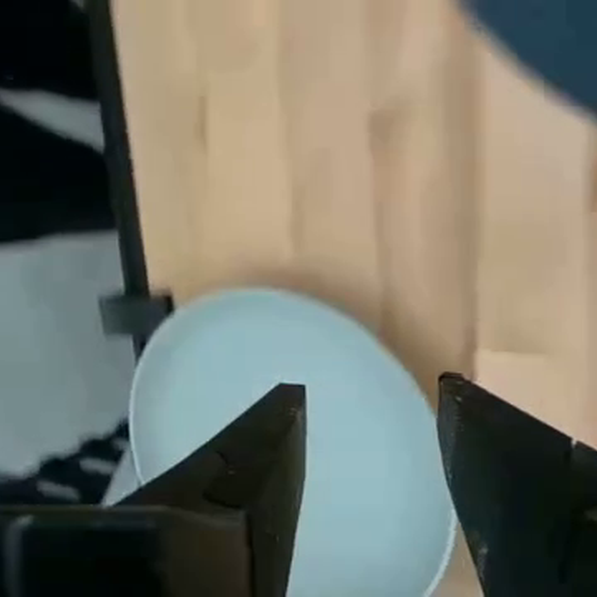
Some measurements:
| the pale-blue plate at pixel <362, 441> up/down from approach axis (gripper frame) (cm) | 11 down |
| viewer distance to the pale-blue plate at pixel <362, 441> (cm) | 28 |
